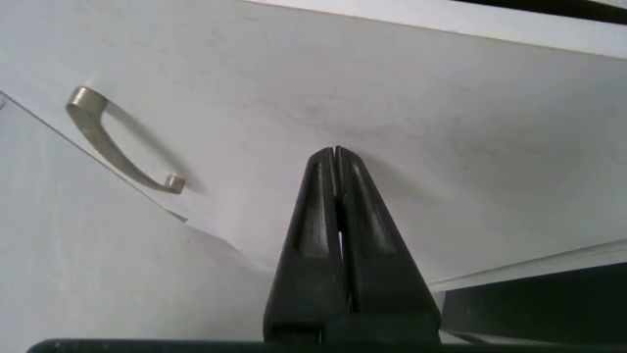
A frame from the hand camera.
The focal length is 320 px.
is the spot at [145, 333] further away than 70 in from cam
no
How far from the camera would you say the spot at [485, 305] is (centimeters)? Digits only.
66.0
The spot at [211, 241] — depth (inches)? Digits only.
37.4
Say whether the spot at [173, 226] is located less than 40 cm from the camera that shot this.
no
